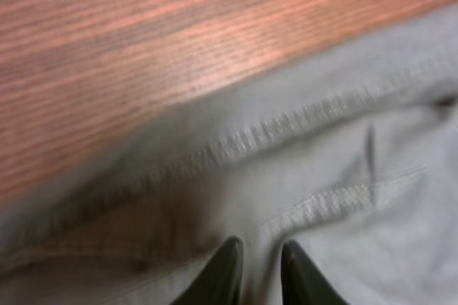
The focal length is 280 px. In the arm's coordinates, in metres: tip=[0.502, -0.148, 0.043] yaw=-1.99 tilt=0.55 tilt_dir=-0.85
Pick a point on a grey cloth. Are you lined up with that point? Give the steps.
Grey cloth: pixel (358, 153)
Where the gripper would land: (238, 220)
Offset right in the image: about 0.071 m
Offset up in the image: about 0.037 m
Image right, in the arm's axes = (cos(yaw), sin(yaw)) = (cos(-1.99), sin(-1.99)) = (-0.407, -0.913)
Image up, in the arm's axes = (-sin(yaw), cos(yaw)) = (0.913, -0.407)
Move = offset right * image right + offset up * image up = 0.071 * (-0.407, -0.913) + 0.037 * (0.913, -0.407) = (0.005, -0.080) m
Target = tip + move = (0.502, -0.148) + (0.005, -0.080) = (0.507, -0.228) m
Length of the move = sqrt(0.005^2 + (-0.080)^2) = 0.080 m
Lined up (within 0.02 m)? 0.080 >= 0.02, so no
